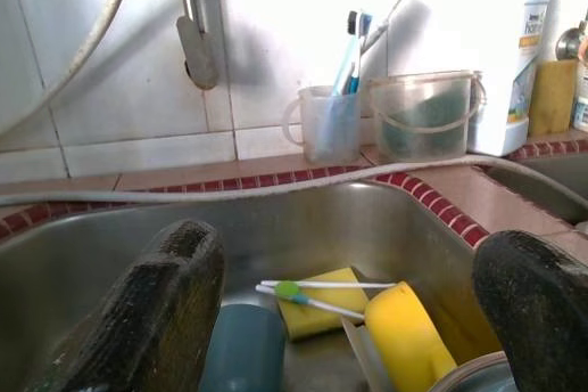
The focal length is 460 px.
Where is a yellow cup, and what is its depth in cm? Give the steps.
Pixel: (417, 358)
Edges: (381, 358), (435, 328)
Size in the image = √((435 - 381)² + (358 - 328)²) = 62 px
True size ≈ 4.9 cm
Distance from the camera = focal length × true size / size in the image = 460 × 4.9 / 62 = 36.4 cm
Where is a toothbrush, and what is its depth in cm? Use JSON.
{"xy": [286, 290], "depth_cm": 50.3}
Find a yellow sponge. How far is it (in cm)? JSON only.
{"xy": [304, 320], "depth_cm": 48.2}
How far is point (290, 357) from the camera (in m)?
0.465
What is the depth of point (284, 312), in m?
0.490
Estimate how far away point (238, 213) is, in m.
0.487
